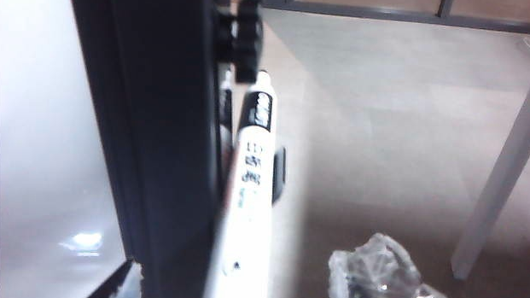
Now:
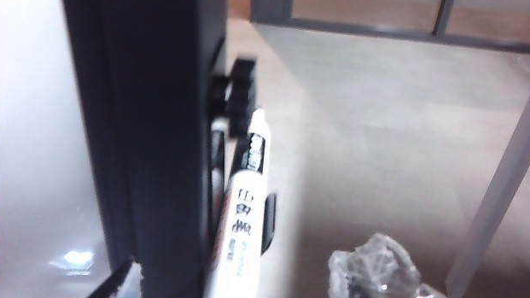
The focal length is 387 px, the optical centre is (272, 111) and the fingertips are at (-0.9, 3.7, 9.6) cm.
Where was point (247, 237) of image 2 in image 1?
[257, 187]
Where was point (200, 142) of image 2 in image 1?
[207, 86]
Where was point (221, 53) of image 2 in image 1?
out of view
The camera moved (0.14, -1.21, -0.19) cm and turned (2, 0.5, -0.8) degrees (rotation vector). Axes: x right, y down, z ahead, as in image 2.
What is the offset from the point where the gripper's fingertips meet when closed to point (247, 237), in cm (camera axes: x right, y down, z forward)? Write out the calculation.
Same point in image 1: (257, 187)
Lens distortion: small
Corrected for the turn = (257, 187) rotated by (-2, -0.5, 0.8) degrees = (252, 201)
Disparity in y = 201 - 237 = -36 px
Pixels from centre = 201 - 111 = 90 px
Depth = (focal length · move down - pixels from centre · move ahead) / disparity = (387 · (-1.21) - 90 · (-0.19)) / (-36) = (-468.27 - (-17.1)) / (-36) = -451.17 / (-36) = 12.5 cm
Right of the camera = (x - centre x) · depth / focal length = (247 - 272) · 12.5 / 387 = -0.8 cm
Down from the camera = (y - centre y) · depth / focal length = (237 - 111) · 12.5 / 387 = 4.1 cm
Offset = (right, down, depth) - fingertips = (-0.8, 4.1, 12.5) - (-0.9, 3.7, 9.6) = (0.1, 0.4, 2.9) cm
Between the fingers? no
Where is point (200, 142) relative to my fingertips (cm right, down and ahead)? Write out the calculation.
Same point in image 1: (207, 86)
Lens distortion: small
Corrected for the turn = (207, 86) rotated by (-2, -0.5, 0.8) degrees = (204, 99)
Disparity in y = 99 - 142 = -43 px
Pixels from centre = 99 - 111 = -12 px
Depth = (focal length · move down - pixels from centre · move ahead) / disparity = (387 · (-1.21) - (-12) · (-0.19)) / (-43) = (-468.27 - 2.28) / (-43) = -470.55 / (-43) = 10.9 cm
Right of the camera = (x - centre x) · depth / focal length = (200 - 272) · 10.9 / 387 = -2.0 cm
Down from the camera = (y - centre y) · depth / focal length = (142 - 111) · 10.9 / 387 = 0.9 cm
Offset = (right, down, depth) - fingertips = (-2.0, 0.9, 10.9) - (-0.9, 3.7, 9.6) = (-1.1, -2.8, 1.3) cm
Between the fingers? no
